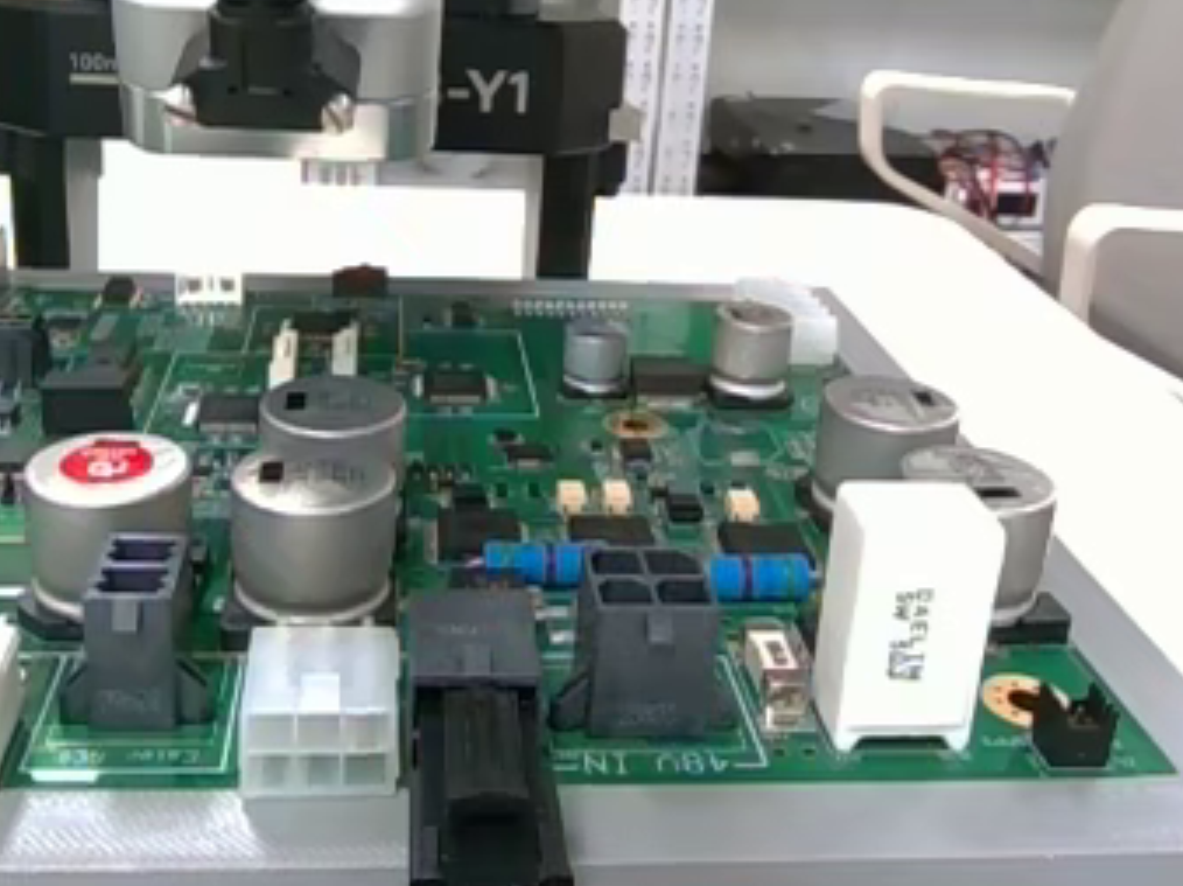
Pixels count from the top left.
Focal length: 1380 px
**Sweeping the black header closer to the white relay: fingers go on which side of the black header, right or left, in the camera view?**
Left

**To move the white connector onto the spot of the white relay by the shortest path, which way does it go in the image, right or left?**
Right

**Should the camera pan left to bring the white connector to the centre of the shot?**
Yes

